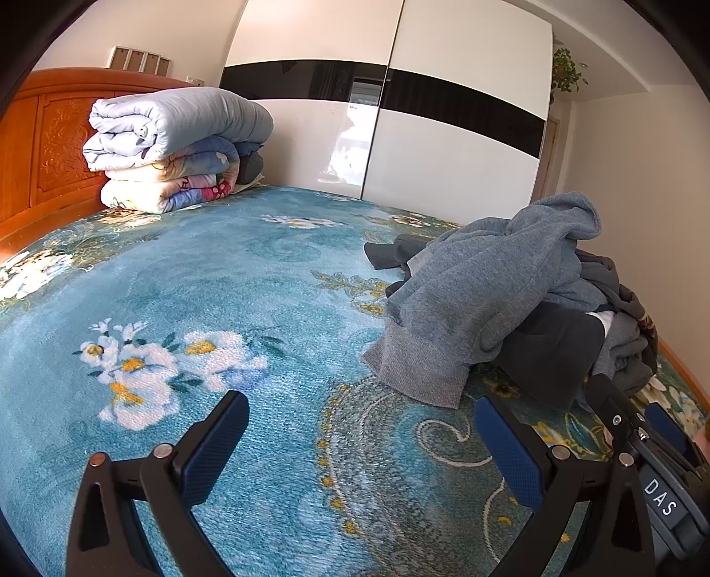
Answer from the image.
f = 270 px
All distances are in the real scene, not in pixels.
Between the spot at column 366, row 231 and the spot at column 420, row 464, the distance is 0.625 metres.
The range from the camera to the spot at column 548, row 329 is 0.215 metres.
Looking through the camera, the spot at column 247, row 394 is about 0.197 metres away.
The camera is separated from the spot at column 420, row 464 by 0.166 metres.
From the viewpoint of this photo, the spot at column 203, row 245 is 0.459 metres away.
